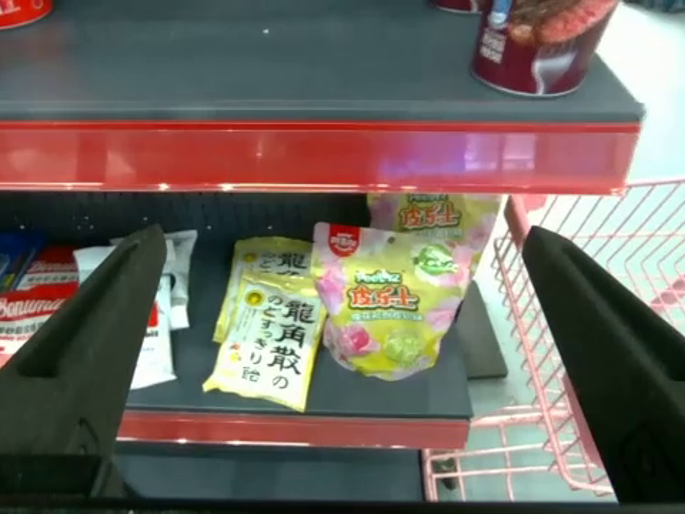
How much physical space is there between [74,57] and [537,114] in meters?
0.296

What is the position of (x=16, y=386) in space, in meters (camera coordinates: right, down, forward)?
(-0.051, 0.020, 0.069)

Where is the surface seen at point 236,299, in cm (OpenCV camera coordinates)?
(-15.1, 6.0, 64.7)

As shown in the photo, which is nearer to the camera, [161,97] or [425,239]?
[161,97]

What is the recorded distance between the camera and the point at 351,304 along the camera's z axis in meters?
0.542

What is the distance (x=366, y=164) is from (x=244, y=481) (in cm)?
80.5

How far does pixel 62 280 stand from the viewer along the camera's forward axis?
644mm

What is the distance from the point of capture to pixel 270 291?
652 mm

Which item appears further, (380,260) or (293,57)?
(380,260)

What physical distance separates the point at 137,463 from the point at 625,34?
9.688 feet

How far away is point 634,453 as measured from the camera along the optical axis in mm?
85

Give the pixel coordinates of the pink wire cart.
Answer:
(651, 257)

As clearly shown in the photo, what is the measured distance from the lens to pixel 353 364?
0.600m

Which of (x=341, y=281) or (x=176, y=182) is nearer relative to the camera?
(x=176, y=182)

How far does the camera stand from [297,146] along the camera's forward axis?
0.266 metres

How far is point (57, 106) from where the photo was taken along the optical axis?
0.260 metres

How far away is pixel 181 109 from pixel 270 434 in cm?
44.7

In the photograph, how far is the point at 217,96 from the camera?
0.269 meters
